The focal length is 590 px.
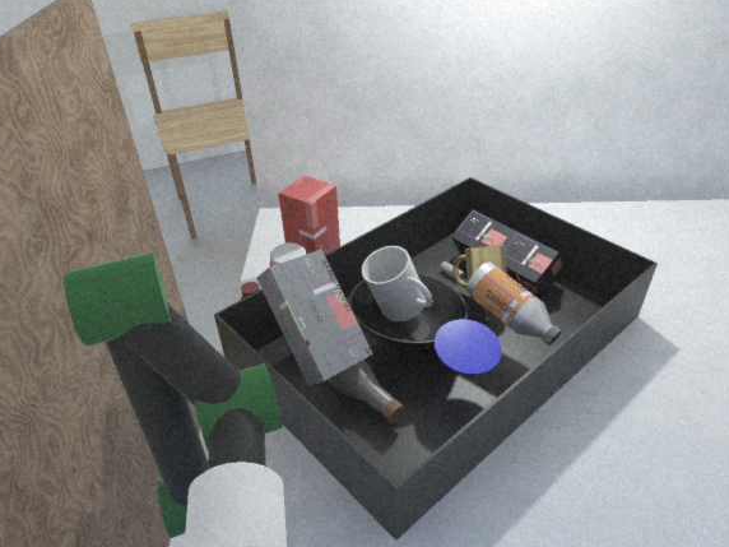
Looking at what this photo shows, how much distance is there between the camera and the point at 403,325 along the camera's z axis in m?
0.98

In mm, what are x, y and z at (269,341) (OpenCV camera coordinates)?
(-163, 116, 1004)

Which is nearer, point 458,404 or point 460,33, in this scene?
point 458,404

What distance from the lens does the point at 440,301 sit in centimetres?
100.4

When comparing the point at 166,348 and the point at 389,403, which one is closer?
the point at 166,348

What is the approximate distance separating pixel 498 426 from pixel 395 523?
7.73 inches

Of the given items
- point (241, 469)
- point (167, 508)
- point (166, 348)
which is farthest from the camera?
point (167, 508)

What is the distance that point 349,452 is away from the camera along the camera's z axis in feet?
2.35

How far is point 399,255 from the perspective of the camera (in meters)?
0.96

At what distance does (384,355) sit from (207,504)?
617 mm

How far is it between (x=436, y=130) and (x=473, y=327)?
56.4 centimetres

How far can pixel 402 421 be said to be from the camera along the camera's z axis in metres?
0.87

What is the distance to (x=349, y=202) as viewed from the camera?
1410mm

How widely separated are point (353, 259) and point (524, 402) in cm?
39.7

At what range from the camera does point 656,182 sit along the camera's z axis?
1371mm

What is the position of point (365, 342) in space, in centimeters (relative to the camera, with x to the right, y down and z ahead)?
(0.1, 10.1, 86.0)

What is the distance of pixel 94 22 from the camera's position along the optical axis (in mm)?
1095
